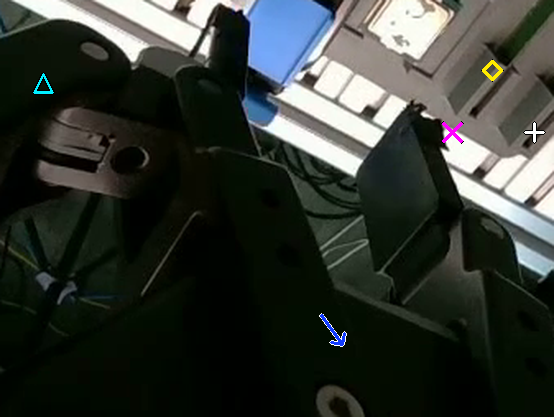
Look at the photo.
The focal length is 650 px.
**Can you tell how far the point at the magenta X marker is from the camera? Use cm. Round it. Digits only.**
37

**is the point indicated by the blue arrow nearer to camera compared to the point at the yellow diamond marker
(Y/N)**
Y

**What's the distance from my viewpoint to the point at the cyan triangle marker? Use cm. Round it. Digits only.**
9

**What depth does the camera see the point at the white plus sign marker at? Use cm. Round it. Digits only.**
34

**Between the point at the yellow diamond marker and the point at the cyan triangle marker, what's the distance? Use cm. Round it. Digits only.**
27

